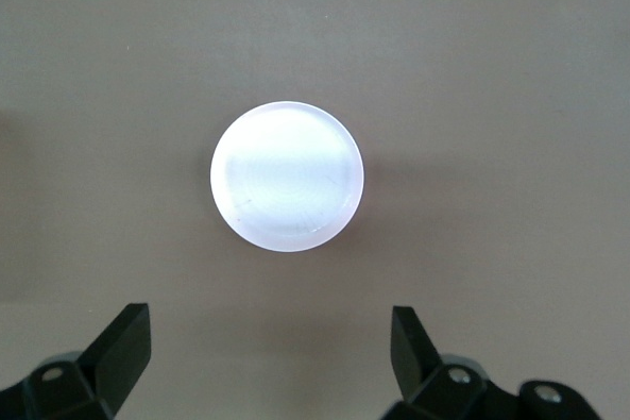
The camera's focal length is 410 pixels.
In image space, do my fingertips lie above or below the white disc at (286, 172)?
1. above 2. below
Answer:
2. below
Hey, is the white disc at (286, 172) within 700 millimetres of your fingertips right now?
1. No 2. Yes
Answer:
2. Yes
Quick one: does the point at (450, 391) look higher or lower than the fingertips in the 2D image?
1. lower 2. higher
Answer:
1. lower
